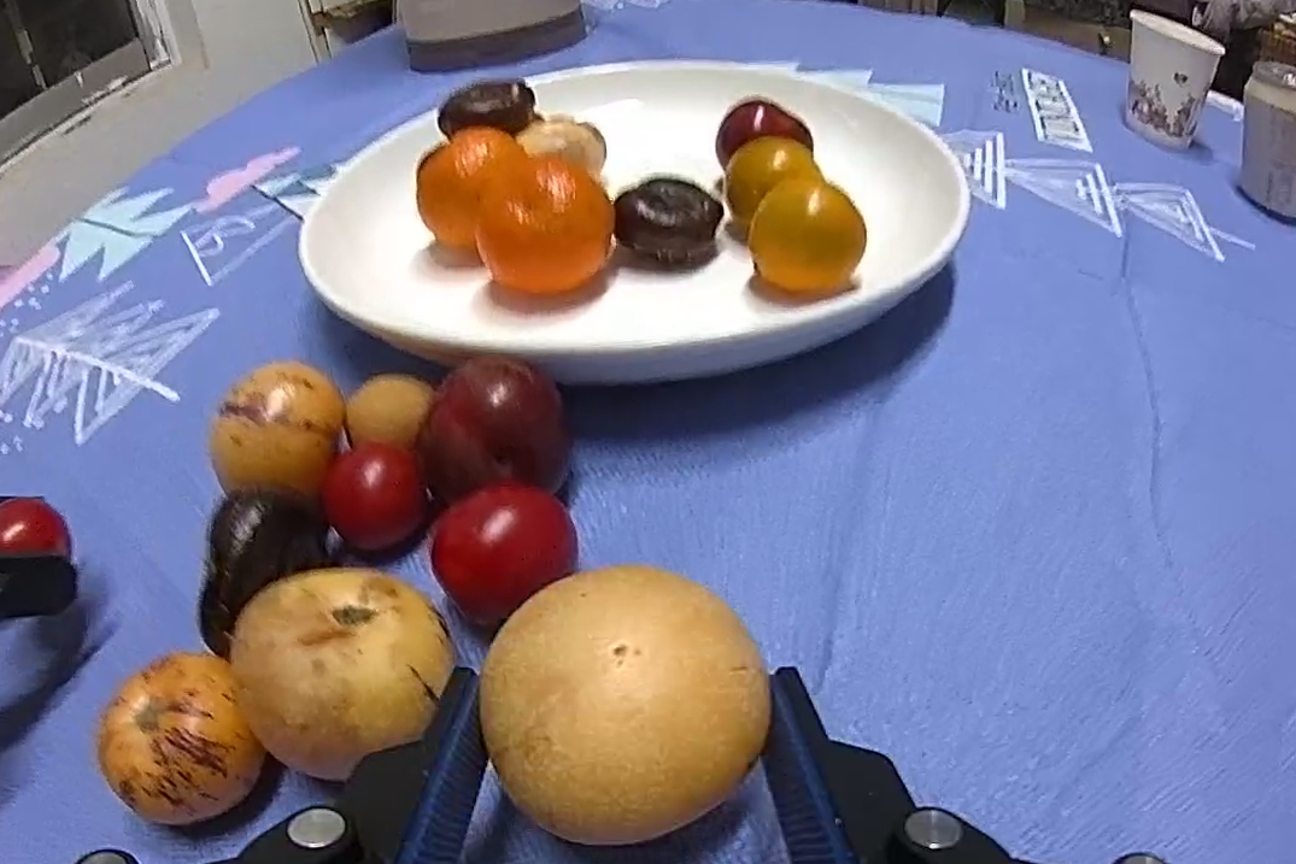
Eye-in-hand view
If the arm on the image's left takes whichever of the two is further left, which does it take, the paper cup at (x=1172, y=63) or the tan round fruit at (x=622, y=688)?
the tan round fruit
Mirror the photo across its vertical centre line. From the tan round fruit at (x=622, y=688), which way is the paper cup at (x=1172, y=63) now, left or right?
left
